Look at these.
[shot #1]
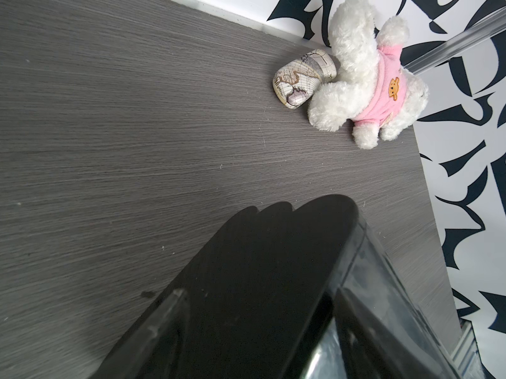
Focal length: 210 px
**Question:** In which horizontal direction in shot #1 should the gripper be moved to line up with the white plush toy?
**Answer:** right

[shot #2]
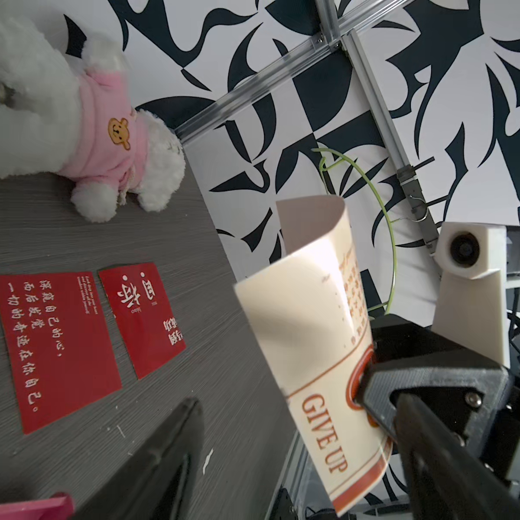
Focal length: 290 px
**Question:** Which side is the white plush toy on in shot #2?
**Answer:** left

